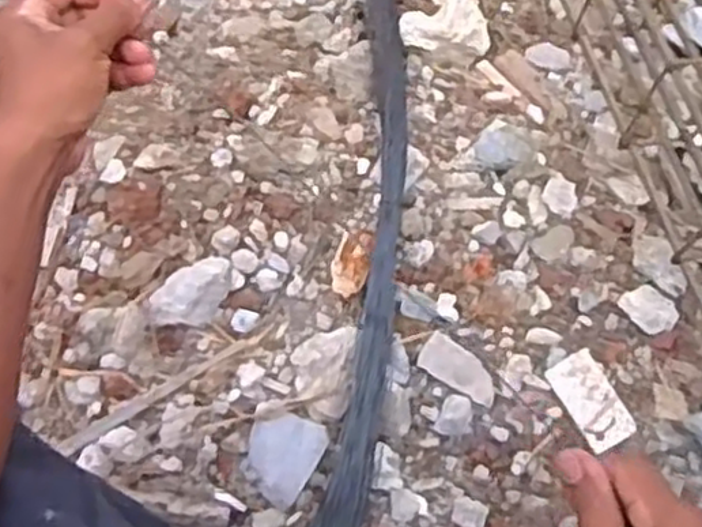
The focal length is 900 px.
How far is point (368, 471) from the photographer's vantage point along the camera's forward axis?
0.85 metres

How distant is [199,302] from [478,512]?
1.137ft

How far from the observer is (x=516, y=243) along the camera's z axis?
37.82 inches

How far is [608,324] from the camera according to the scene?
36.92 inches

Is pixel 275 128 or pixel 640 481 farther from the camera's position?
pixel 275 128

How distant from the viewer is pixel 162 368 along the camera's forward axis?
36.05 inches

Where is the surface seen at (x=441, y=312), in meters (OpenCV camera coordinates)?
(0.091, 0.049, 0.900)

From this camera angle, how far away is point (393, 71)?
1.01 metres

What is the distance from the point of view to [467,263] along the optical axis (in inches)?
36.85

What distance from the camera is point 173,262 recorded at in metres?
0.94

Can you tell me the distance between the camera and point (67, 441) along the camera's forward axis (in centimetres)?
90.1

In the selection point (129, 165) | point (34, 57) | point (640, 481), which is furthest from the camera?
point (129, 165)

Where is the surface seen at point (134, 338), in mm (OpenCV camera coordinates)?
(-221, 76, 916)

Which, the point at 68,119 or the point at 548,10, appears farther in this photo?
the point at 548,10

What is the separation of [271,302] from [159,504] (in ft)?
0.75

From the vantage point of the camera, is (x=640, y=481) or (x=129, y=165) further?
(x=129, y=165)

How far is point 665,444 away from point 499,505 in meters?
0.18

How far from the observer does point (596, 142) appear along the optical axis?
101.9cm

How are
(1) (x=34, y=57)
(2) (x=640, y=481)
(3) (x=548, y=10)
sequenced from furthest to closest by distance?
(3) (x=548, y=10)
(1) (x=34, y=57)
(2) (x=640, y=481)

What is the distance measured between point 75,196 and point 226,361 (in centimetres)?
24.8

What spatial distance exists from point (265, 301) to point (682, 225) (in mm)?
453

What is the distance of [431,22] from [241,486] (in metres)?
0.58

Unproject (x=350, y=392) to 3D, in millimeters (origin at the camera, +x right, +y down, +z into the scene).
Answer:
(0, 129, 892)
